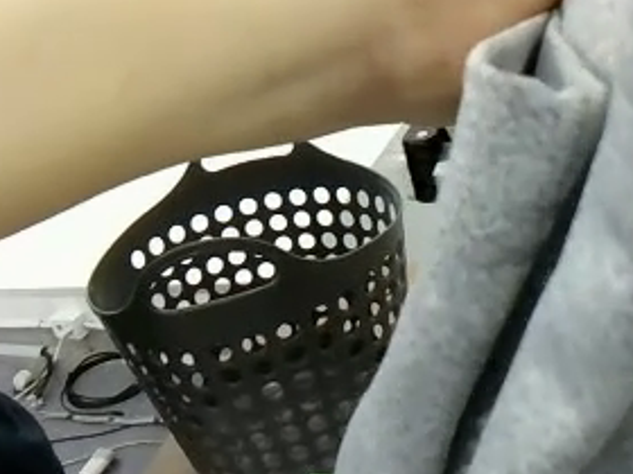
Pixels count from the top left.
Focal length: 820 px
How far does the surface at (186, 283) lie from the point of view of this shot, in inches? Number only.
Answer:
27.4
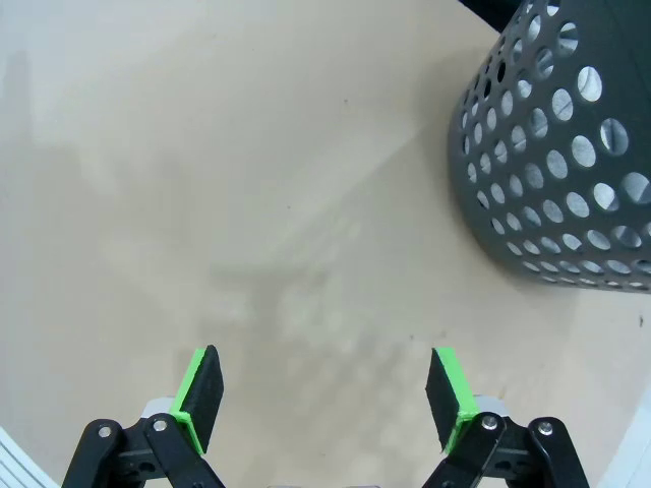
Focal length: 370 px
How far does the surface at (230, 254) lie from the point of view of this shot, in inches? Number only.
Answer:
9.4
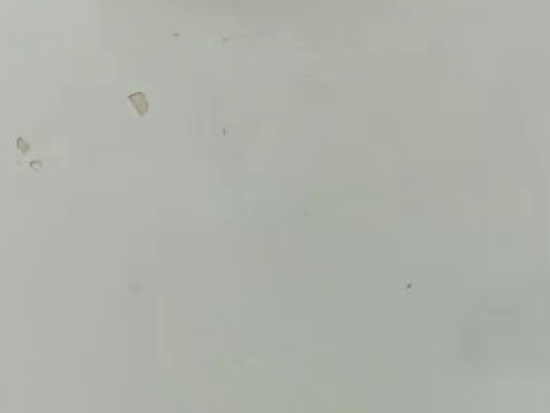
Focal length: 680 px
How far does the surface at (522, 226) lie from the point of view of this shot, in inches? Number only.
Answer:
9.5
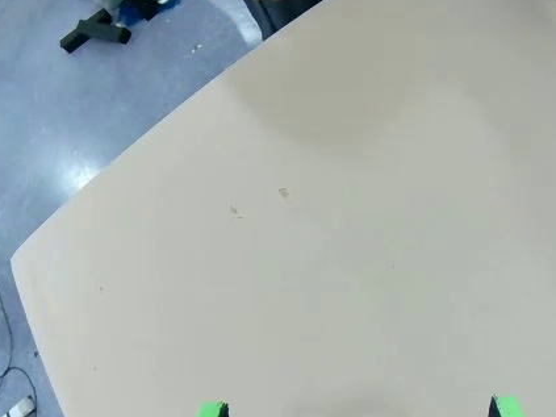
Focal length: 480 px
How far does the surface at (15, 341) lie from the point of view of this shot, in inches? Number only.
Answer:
65.7
